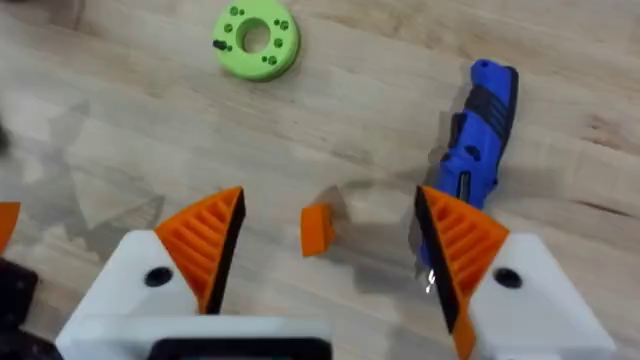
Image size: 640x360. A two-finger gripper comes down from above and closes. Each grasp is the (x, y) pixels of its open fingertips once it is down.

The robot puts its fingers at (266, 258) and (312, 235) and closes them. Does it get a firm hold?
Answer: No

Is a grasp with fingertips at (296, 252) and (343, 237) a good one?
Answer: Yes

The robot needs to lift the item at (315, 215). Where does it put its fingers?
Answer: [[291, 238], [336, 219]]

